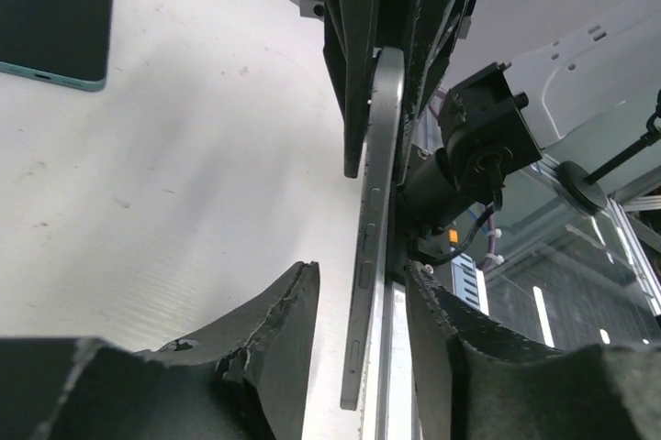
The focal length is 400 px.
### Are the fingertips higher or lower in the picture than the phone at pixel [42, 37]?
Lower

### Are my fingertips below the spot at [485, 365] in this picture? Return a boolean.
False

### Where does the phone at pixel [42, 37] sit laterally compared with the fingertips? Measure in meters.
0.223 left

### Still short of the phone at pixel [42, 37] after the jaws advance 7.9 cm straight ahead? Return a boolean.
True

